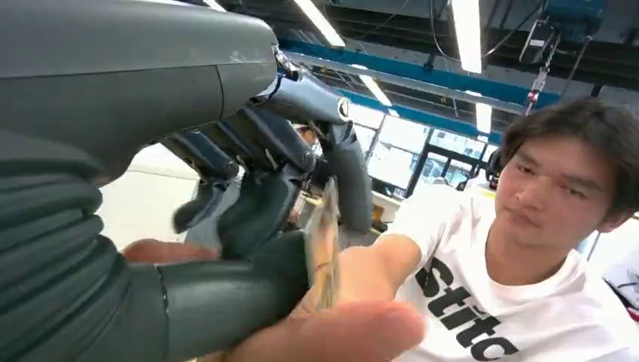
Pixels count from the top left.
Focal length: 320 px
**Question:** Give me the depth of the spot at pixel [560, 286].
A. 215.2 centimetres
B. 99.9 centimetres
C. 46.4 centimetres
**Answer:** C. 46.4 centimetres

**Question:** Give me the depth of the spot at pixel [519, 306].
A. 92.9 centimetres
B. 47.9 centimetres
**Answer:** B. 47.9 centimetres

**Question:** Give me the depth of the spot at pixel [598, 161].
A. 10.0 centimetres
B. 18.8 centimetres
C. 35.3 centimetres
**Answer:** C. 35.3 centimetres

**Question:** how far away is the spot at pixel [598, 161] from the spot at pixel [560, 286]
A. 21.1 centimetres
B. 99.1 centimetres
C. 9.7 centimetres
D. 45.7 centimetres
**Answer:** A. 21.1 centimetres

